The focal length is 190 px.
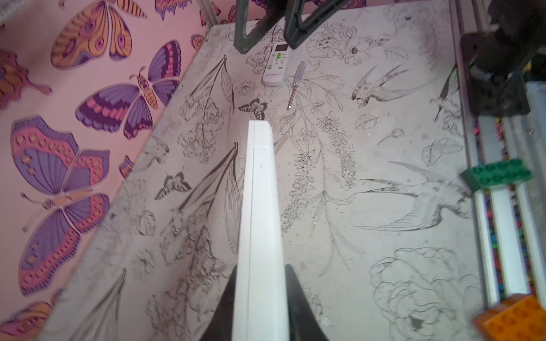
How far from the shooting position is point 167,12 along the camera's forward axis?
598 millimetres

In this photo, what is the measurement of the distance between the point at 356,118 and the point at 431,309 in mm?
311

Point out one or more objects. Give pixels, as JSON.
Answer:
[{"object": "clear-handled screwdriver", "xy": [295, 84]}]

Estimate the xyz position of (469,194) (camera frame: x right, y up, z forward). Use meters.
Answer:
(0.321, -0.040, 0.296)

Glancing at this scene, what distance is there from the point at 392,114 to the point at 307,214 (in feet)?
0.845

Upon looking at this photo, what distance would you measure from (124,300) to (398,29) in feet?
2.732

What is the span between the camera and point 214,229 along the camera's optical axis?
38.3cm

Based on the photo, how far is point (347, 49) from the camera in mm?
492

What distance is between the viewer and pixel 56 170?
40.8 cm

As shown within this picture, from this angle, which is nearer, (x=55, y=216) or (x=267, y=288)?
(x=267, y=288)

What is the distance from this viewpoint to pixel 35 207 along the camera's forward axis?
386mm

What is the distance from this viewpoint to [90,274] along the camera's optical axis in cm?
41.5

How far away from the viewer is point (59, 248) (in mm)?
428

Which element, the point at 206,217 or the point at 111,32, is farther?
the point at 111,32

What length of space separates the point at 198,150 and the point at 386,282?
1.454ft

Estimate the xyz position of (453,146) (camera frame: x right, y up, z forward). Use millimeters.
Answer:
(330, 33, 330)

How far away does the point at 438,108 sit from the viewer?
365 millimetres

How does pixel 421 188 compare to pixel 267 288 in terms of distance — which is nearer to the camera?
pixel 267 288
